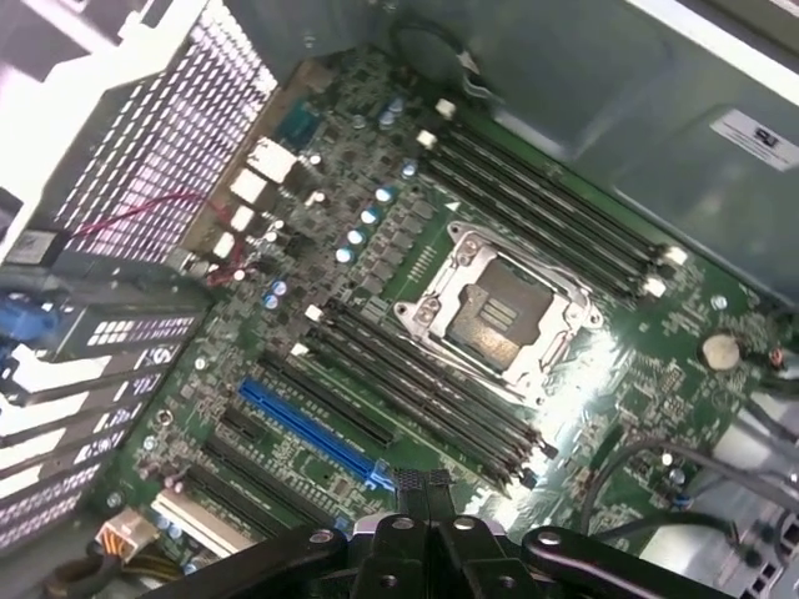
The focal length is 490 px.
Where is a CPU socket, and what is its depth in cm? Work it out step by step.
Location: (501, 312)
Edge pixels: (439, 271), (563, 355)
Size in pixels = √((563 - 439)² + (355 - 271)²) = 150 px
Actual size ≈ 8.4 cm
Distance = focal length · actual size / size in pixels = 490 · 8.4 / 150 = 27.4 cm
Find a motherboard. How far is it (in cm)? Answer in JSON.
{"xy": [442, 302], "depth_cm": 27.6}
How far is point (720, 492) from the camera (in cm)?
27.5
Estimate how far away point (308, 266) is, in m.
0.289
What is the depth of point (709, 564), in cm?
28.6
